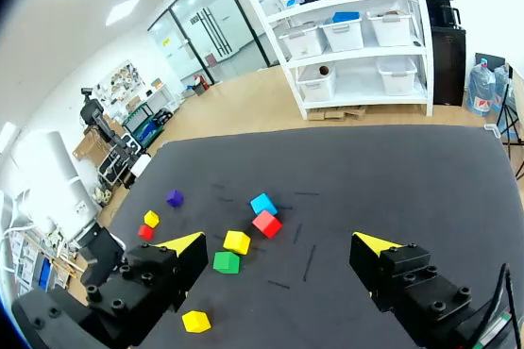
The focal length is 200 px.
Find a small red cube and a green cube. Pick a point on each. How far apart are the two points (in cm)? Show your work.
Small red cube: pixel (265, 222), depth ≈ 30.2 cm
Green cube: pixel (226, 261), depth ≈ 27.6 cm
Difference across the image ≈ 8.7 cm
Depth difference = 30.2 - 27.6 = 2.6 cm
Straight-line distance = √(difference across the image² + depth difference²) = √(8.7² + 2.6²) = 9.1 cm
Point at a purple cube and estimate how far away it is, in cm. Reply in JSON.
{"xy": [176, 198], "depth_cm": 45.5}
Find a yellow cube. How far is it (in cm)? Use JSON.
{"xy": [236, 242], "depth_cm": 29.4}
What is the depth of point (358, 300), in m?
0.197
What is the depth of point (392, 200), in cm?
27.1
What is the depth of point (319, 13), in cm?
132.2
